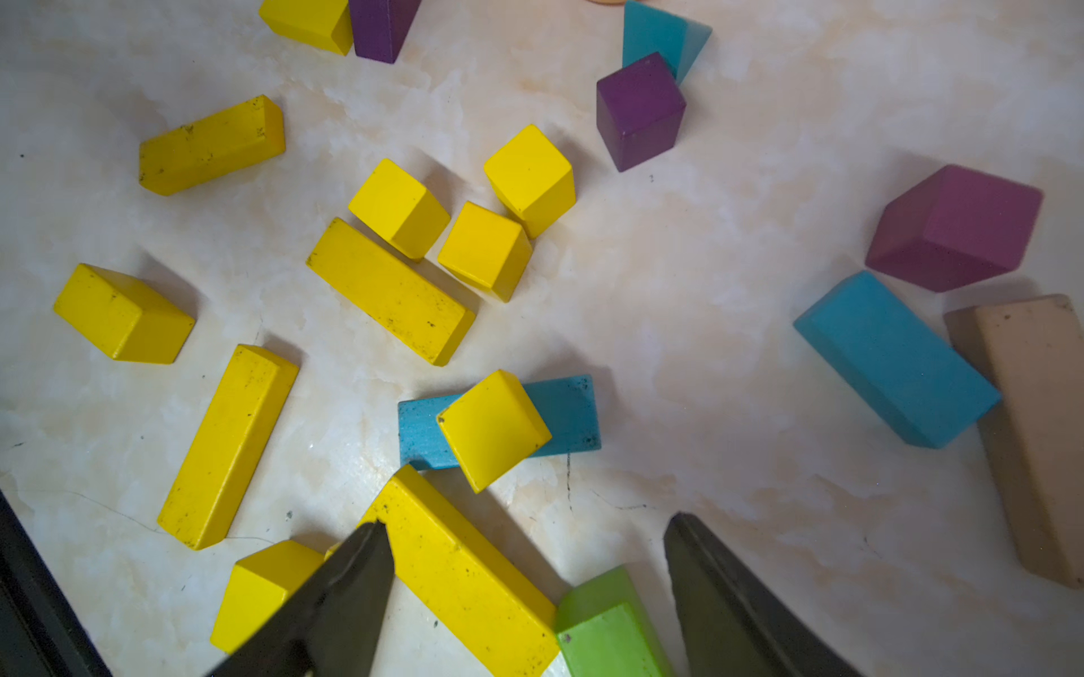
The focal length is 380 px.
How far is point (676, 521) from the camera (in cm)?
9.2
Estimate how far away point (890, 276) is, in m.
0.162
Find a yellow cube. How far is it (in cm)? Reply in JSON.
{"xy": [126, 318], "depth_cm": 19.8}
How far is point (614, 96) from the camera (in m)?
0.168
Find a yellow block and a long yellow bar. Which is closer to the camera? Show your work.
Yellow block: at (239, 137), depth ~ 22.3 cm
Long yellow bar: at (453, 570), depth ~ 15.2 cm
Depths: 15.2 < 22.3
Closer to the camera: long yellow bar
